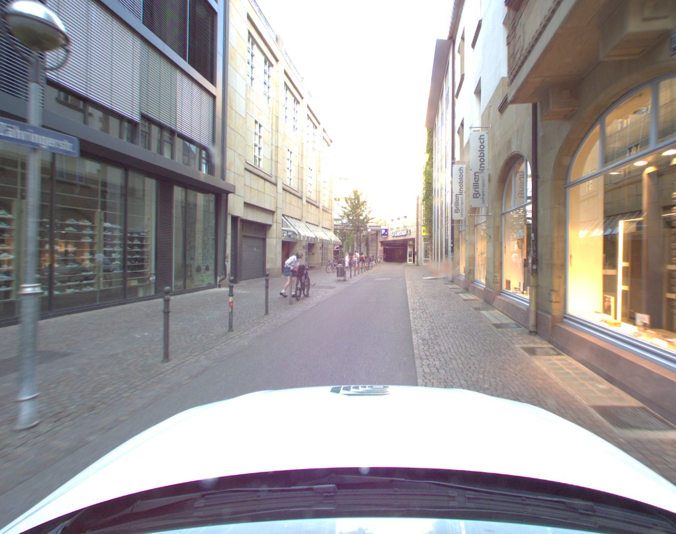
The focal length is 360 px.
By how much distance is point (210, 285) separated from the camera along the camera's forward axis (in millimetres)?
14529

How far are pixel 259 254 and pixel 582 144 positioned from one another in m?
17.7

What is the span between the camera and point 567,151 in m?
5.30

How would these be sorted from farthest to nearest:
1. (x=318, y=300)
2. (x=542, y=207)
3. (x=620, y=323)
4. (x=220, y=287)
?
(x=220, y=287) > (x=318, y=300) > (x=542, y=207) > (x=620, y=323)

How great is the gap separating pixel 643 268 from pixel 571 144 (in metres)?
2.13

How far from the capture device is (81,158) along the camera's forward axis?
12.0 ft

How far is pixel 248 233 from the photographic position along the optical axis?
62.3 ft

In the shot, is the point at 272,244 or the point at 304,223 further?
the point at 304,223

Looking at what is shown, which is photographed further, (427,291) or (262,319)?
(427,291)

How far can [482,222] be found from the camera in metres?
11.8

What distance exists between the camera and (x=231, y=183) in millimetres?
15698

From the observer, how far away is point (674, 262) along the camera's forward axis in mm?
3552

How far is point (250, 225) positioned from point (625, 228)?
1678cm

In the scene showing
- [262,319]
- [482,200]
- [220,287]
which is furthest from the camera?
[220,287]

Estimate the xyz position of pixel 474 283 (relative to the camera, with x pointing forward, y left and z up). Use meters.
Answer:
(13.24, -5.13, -0.59)

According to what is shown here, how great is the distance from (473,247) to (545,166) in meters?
7.64

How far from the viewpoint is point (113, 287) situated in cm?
986

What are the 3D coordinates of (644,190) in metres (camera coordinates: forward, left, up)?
(4.11, -3.71, 0.92)

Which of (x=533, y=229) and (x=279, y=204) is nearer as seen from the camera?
(x=533, y=229)

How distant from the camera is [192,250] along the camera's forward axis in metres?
15.0

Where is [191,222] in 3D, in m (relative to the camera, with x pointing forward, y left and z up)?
(14.99, 6.03, 1.82)

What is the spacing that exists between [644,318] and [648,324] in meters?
0.10

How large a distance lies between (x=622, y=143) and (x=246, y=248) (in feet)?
53.8
